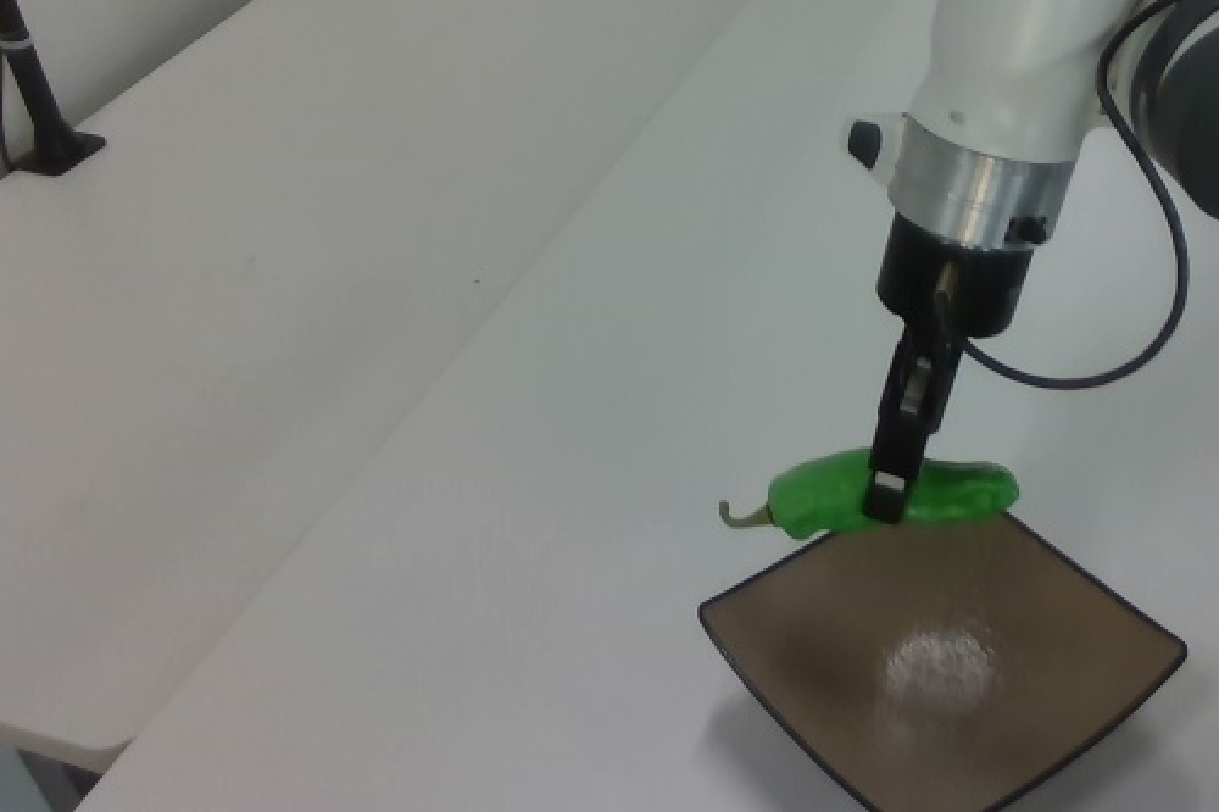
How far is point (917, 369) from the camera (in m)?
0.76
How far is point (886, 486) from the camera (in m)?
0.81
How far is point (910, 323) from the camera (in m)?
0.76
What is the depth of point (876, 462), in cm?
78.5
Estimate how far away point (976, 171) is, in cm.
70.9
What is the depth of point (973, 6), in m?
0.69
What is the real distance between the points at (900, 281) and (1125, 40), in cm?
16.0
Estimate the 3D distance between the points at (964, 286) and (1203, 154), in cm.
14.0
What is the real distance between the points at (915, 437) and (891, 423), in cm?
1.5
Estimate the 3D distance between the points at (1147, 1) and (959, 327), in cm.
18.2
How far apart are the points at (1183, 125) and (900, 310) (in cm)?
17.3
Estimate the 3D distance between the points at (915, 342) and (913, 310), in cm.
1.7
